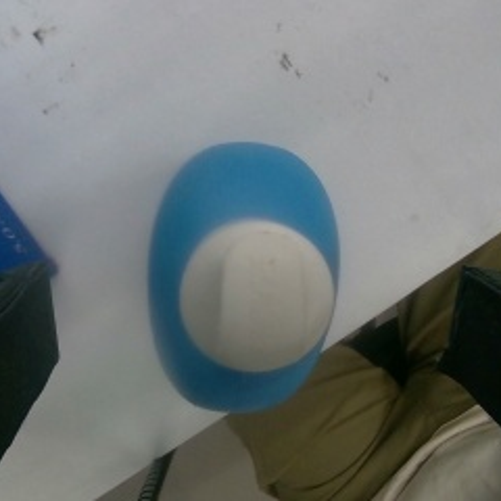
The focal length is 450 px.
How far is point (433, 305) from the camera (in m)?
0.441
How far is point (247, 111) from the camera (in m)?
0.270
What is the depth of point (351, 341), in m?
0.524
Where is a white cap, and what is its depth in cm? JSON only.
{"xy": [257, 297], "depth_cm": 9.0}
